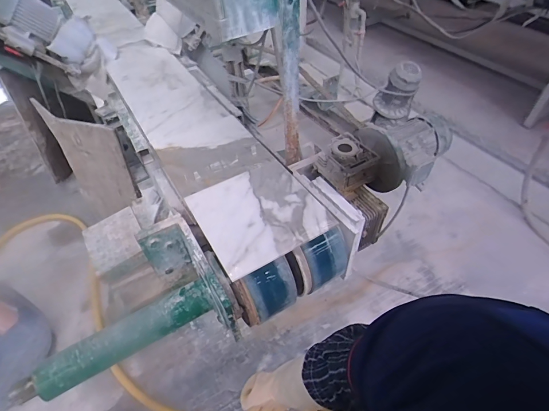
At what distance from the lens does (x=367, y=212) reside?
928 mm

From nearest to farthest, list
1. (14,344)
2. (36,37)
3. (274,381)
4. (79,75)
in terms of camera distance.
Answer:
(274,381)
(14,344)
(36,37)
(79,75)

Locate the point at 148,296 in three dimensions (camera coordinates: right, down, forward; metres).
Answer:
(-0.515, 0.372, 1.322)

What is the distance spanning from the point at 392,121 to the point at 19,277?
1995 mm

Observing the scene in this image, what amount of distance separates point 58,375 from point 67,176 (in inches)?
59.90

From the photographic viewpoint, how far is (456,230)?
160.4 cm

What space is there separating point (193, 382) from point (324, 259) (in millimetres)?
860

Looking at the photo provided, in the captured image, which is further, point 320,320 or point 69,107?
point 69,107

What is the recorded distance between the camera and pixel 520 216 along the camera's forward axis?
1708mm

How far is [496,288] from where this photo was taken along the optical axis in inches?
60.01

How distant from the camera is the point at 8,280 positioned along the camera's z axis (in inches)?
60.92

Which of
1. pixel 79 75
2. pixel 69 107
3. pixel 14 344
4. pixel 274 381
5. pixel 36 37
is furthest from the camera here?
pixel 69 107

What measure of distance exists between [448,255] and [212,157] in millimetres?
1262

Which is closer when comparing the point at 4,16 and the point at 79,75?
the point at 4,16

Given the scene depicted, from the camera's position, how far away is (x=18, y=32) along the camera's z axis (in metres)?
1.24

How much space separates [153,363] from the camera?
1.32 meters

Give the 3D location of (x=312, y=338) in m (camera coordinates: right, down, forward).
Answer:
(0.160, 0.559, 1.360)

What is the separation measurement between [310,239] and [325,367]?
39.5cm

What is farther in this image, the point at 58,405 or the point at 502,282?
the point at 502,282

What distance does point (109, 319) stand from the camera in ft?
4.67

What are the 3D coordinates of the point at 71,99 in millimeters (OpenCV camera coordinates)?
(-1026, -539, 1644)

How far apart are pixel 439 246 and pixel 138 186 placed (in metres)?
1.47

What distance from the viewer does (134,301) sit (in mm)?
1287
